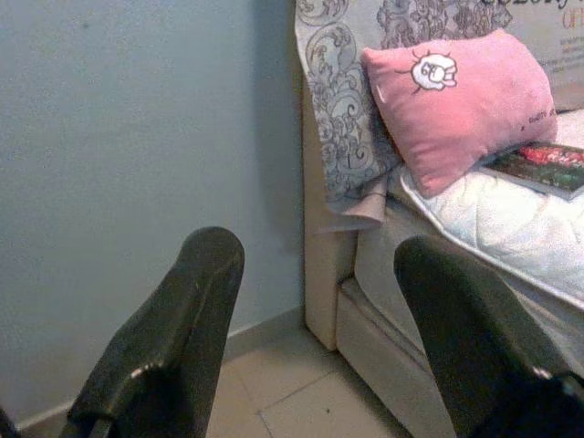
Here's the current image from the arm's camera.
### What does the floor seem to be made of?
The floor seems to be made of pale tiles.

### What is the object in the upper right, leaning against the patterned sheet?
It is a pink pillow with a small white cartoon animal on it.

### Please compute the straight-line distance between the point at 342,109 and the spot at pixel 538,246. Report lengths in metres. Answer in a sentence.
distance from the point at 342,109 to the spot at pixel 538,246 is roughly 0.361 metres

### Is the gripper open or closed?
The gripper is open.

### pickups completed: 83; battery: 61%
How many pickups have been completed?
83 pickups

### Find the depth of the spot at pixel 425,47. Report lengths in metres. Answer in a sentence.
The spot at pixel 425,47 is at a depth of 0.633 metres.

